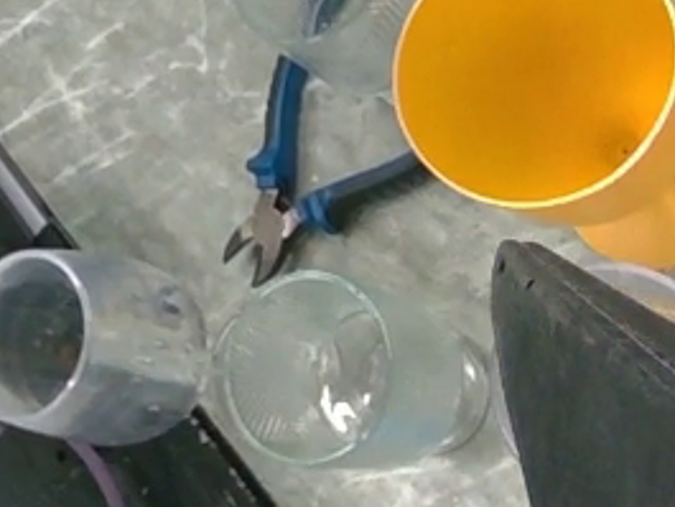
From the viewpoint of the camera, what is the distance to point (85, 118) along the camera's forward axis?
23.84 inches

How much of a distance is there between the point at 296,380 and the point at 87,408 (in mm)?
77

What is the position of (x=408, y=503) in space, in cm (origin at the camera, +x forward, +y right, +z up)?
(49.2, 2.8, -10.5)

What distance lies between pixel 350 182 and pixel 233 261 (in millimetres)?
80

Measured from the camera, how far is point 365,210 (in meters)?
0.52

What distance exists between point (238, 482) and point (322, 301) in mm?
161

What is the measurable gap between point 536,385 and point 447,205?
0.37m

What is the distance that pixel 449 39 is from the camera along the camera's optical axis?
1.154ft

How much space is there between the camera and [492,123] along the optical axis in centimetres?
37.3

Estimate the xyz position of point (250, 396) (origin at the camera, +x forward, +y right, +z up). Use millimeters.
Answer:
(410, -33, -51)

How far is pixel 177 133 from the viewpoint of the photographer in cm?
57.7

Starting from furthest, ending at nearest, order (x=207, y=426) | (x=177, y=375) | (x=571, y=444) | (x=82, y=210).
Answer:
1. (x=82, y=210)
2. (x=207, y=426)
3. (x=177, y=375)
4. (x=571, y=444)

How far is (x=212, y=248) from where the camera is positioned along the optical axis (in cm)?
55.5

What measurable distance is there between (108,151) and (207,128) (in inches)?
2.53

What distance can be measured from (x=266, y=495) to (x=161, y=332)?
157mm

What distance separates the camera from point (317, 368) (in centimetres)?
40.4

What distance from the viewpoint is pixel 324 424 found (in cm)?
40.4

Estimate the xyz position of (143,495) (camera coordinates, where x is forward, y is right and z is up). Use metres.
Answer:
(0.547, -0.095, -0.117)

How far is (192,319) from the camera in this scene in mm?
417

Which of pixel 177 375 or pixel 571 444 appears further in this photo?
pixel 177 375

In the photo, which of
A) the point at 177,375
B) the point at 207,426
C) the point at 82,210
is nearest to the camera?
the point at 177,375

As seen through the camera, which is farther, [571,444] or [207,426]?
[207,426]
